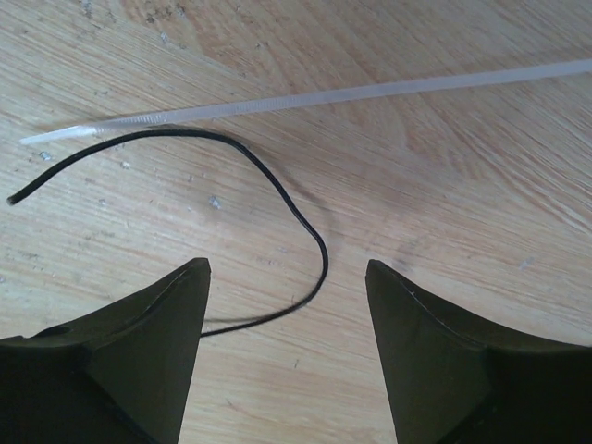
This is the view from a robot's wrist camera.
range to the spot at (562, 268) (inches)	8.3
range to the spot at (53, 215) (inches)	6.1
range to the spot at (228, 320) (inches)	7.9
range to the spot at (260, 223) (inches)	6.7
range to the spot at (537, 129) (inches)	6.4
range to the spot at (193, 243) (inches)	6.8
